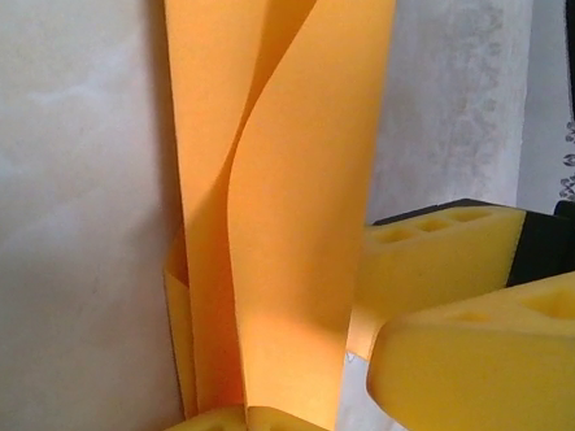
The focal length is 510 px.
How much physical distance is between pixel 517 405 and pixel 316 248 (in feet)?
0.15

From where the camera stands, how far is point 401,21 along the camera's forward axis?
177 millimetres

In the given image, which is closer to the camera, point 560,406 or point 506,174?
point 560,406

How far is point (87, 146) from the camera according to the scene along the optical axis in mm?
67

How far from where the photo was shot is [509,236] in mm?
137

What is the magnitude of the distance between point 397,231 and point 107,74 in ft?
0.30

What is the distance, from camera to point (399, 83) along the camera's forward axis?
180 mm

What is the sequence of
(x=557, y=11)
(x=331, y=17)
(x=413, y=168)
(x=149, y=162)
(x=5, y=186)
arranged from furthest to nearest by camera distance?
1. (x=557, y=11)
2. (x=413, y=168)
3. (x=331, y=17)
4. (x=149, y=162)
5. (x=5, y=186)

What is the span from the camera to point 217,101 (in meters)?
0.08

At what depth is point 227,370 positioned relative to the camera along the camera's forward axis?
0.298 ft

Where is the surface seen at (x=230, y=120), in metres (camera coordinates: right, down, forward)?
(-0.010, -0.016, 0.086)

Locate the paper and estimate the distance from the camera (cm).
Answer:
(278, 190), 9.4 cm

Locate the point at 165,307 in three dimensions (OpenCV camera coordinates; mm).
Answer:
(-20, 15, 83)

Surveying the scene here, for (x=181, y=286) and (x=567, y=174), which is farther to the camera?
(x=567, y=174)

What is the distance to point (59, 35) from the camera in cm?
6.2

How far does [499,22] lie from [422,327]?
0.32 m

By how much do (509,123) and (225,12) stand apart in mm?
403

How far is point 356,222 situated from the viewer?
0.11 meters
